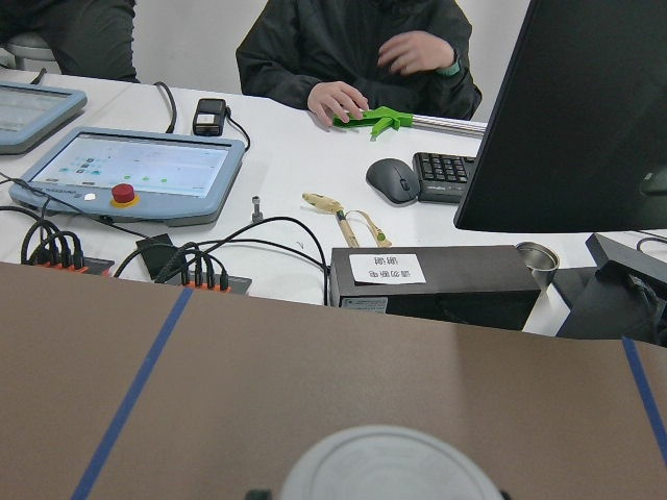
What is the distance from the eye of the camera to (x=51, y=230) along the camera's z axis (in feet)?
1.826

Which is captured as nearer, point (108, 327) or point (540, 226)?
point (108, 327)

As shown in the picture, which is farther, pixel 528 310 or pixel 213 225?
pixel 213 225

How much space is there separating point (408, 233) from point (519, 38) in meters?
0.369

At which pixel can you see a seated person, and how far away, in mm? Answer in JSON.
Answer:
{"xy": [359, 52], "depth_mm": 1099}

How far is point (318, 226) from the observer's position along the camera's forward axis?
2.313ft

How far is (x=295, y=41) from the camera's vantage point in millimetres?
1089

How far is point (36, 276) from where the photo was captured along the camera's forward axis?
445 mm

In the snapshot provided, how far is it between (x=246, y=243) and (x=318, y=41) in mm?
613

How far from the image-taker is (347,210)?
0.739 meters

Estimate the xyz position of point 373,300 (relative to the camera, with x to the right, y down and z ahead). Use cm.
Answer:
(4.1, 5.6, 51.5)

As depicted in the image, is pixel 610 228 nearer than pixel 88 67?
Yes

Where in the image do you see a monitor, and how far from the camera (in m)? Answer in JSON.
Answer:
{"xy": [584, 115], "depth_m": 0.412}

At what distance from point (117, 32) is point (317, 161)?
31.11 inches

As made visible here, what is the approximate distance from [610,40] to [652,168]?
0.156 metres

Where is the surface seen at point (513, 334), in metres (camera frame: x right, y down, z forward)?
(0.159, 0.077, 0.430)

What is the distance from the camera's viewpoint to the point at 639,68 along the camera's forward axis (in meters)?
0.387

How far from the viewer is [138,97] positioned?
1.006 m

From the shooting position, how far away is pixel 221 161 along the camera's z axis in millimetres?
769
